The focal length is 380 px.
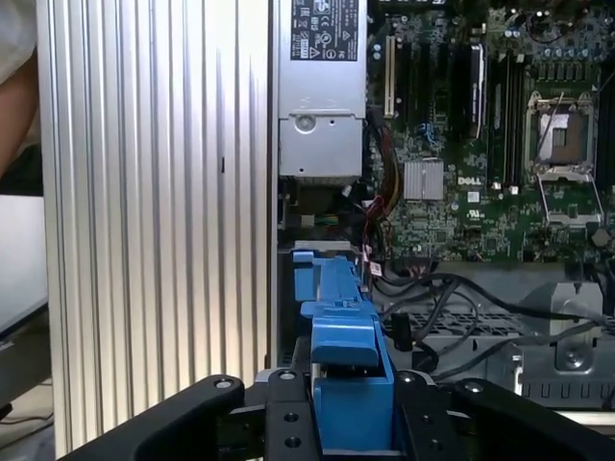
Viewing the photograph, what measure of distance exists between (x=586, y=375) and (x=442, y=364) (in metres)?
0.141

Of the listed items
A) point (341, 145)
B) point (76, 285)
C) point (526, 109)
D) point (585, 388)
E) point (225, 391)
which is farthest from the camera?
point (76, 285)

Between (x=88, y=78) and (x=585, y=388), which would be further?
(x=88, y=78)

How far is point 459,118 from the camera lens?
1.299 ft

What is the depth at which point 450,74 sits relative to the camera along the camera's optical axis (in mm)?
424

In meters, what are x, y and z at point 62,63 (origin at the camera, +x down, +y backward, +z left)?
(-0.204, -0.447, 0.290)

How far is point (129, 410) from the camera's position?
462 millimetres

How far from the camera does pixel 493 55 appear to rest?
1.352 ft

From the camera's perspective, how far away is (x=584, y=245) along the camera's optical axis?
435mm

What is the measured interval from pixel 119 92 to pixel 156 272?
21.8cm

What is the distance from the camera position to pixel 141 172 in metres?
0.451

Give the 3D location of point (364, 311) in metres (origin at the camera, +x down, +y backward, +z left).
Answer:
(0.028, -0.139, -0.021)

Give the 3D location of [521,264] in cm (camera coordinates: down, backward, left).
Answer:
(3.4, -45.1, -25.6)

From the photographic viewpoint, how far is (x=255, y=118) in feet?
1.482

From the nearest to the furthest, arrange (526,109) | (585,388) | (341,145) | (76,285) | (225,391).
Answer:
(225,391)
(341,145)
(585,388)
(526,109)
(76,285)

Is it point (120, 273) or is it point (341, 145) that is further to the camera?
point (120, 273)

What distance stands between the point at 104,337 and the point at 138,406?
0.311ft

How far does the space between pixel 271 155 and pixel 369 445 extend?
0.708 ft

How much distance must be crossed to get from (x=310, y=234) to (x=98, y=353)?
316mm

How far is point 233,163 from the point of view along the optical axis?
17.76 inches

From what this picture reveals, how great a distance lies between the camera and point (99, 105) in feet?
1.461

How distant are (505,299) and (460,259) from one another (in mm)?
79

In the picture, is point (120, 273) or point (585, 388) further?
point (120, 273)
